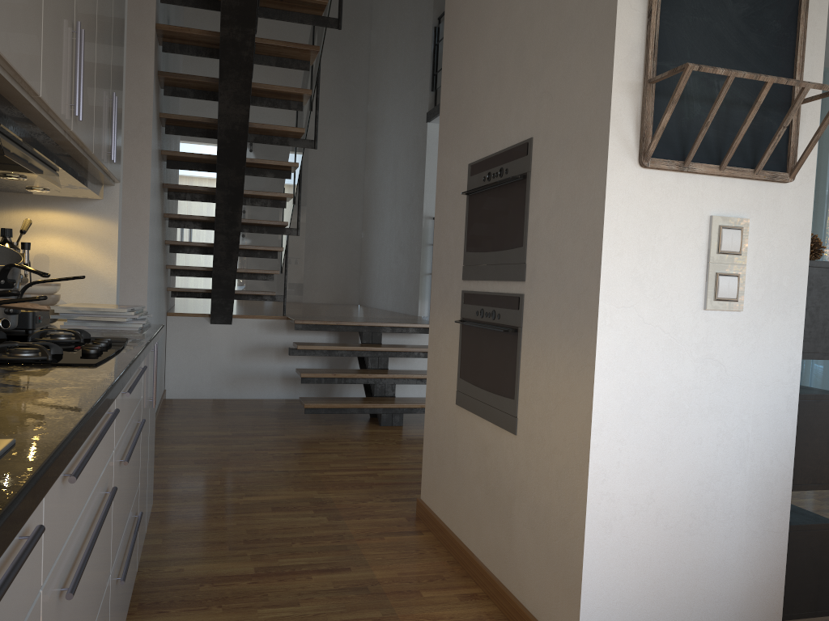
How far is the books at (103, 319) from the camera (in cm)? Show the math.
Endpoints: (68, 321), (147, 319)
Physical size ≈ 29.3 cm
Apparent size = √((147 - 68)² + (321 - 319)²) = 79 px
Focal length ≈ 720 px
Depth = focal length · physical size / apparent size = 720 · 29.3 / 79 = 267.0 cm
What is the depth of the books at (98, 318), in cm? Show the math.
Endpoints: (50, 317), (146, 319)
Physical size ≈ 35.0 cm
Apparent size = √((146 - 50)² + (319 - 317)²) = 96 px
Depth = focal length · physical size / apparent size = 720 · 35.0 / 96 = 262.5 cm
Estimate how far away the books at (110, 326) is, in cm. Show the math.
Endpoints: (62, 324), (144, 327)
Physical size ≈ 30.4 cm
Apparent size = √((144 - 62)² + (327 - 324)²) = 82 px
Depth = focal length · physical size / apparent size = 720 · 30.4 / 82 = 266.9 cm
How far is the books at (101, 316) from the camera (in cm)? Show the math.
Endpoints: (58, 317), (147, 316)
Physical size ≈ 32.7 cm
Apparent size = √((147 - 58)² + (317 - 316)²) = 89 px
Depth = focal length · physical size / apparent size = 720 · 32.7 / 89 = 264.5 cm
